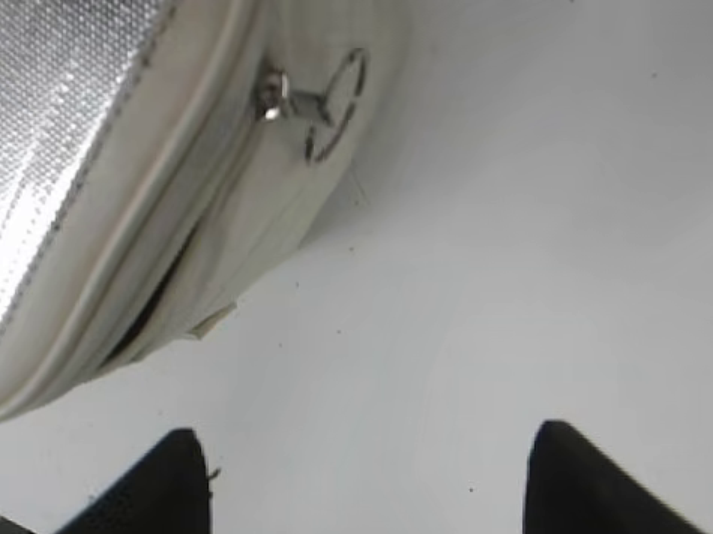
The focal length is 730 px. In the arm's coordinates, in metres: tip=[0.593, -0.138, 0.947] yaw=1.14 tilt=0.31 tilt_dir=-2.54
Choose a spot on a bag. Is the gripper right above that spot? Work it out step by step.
Bag: pixel (89, 194)
Spot straight below the gripper: (477, 285)
Error right in the picture ≈ -0.062 m
Error up in the picture ≈ 0.044 m
Picture right, in the arm's axes = (cos(yaw), sin(yaw)) = (cos(1.14), sin(1.14)) = (0.418, 0.909)
Picture up, in the arm's axes = (-sin(yaw), cos(yaw)) = (-0.909, 0.418)
Move = error right × picture right + error up × picture up = -0.062 × (0.418, 0.909) + 0.044 × (-0.909, 0.418) = (-0.066, -0.038) m
Goal = tip + move = (0.593, -0.138) + (-0.066, -0.038) = (0.527, -0.176) m
Length of the move = √((-0.066)² + (-0.038)²) = 0.076 m
Lined up (within 0.02 m)? 0.076 ≥ 0.02, so no
